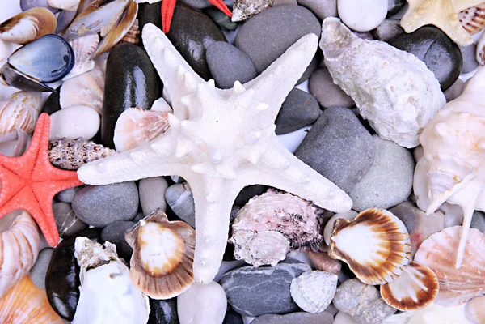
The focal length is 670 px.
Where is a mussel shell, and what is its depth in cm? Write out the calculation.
Pixel: (44, 58)
Edges: (8, 61), (73, 56)
Size in pixels = √((73 - 8)² + (61 - 56)²) = 65 px
True size ≈ 4.0 cm
Depth = focal length · true size / size in pixels = 670 · 4.0 / 65 = 41.2 cm
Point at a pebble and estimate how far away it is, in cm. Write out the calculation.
Pixel: (263, 287)
Edges: (226, 295), (310, 269)
Size in pixels = √((310 - 226)² + (295 - 269)²) = 88 px
True size ≈ 5.3 cm
Depth = focal length · true size / size in pixels = 670 · 5.3 / 88 = 40.4 cm
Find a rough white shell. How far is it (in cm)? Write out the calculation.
Pixel: (381, 83)
Edges: (322, 28), (425, 124)
Size in pixels = √((425 - 322)² + (124 - 28)²) = 141 px
True size ≈ 8.3 cm
Depth = focal length · true size / size in pixels = 670 · 8.3 / 141 = 39.4 cm
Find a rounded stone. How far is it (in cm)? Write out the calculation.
Pixel: (106, 203)
Edges: (73, 209), (137, 198)
Size in pixels = √((137 - 73)² + (209 - 198)²) = 65 px
True size ≈ 3.9 cm
Depth = focal length · true size / size in pixels = 670 · 3.9 / 65 = 40.2 cm
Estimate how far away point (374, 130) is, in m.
0.417
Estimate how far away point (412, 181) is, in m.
0.411
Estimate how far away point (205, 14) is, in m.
0.421
